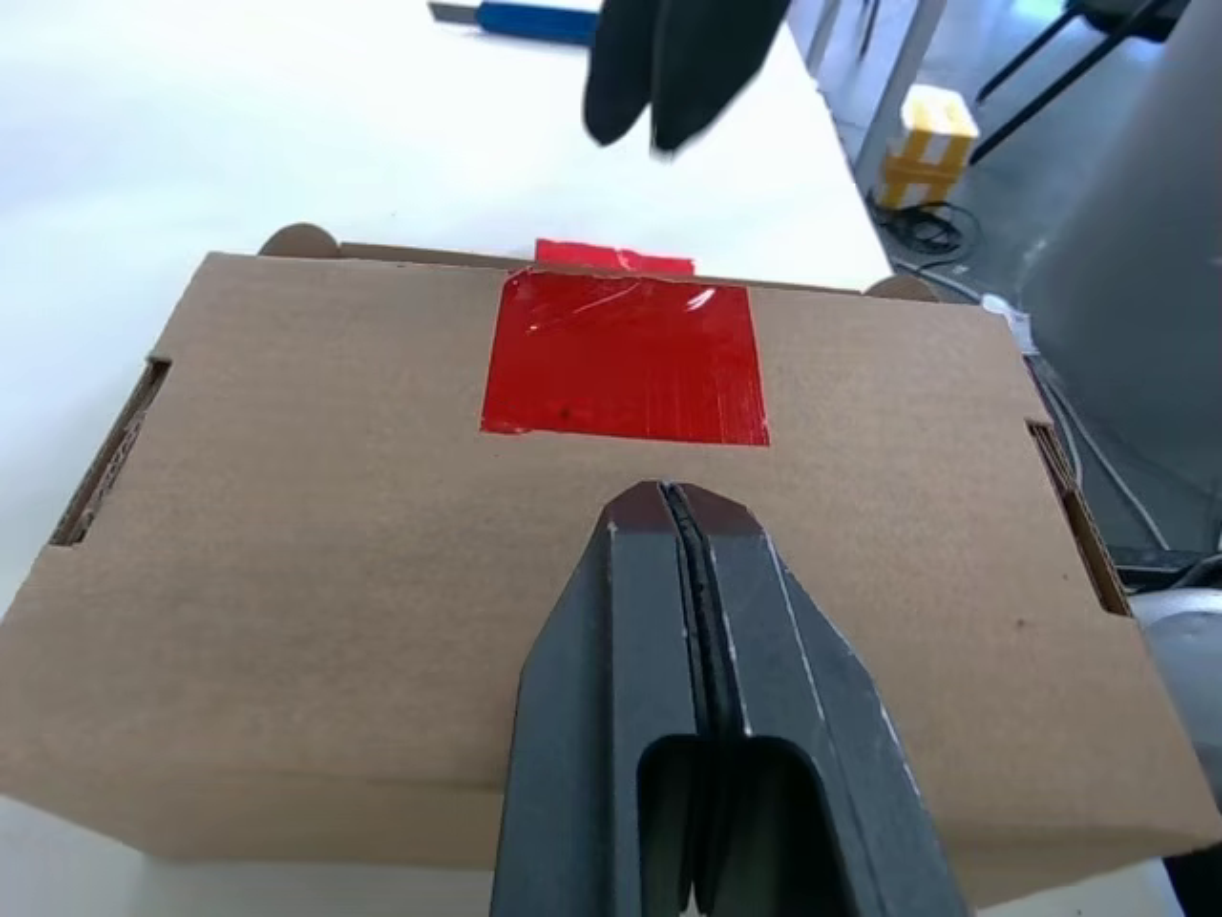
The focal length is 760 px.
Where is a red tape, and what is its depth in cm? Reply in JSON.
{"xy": [627, 360], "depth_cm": 12.8}
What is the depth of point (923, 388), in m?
0.13
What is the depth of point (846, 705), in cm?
6.1
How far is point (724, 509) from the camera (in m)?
0.08
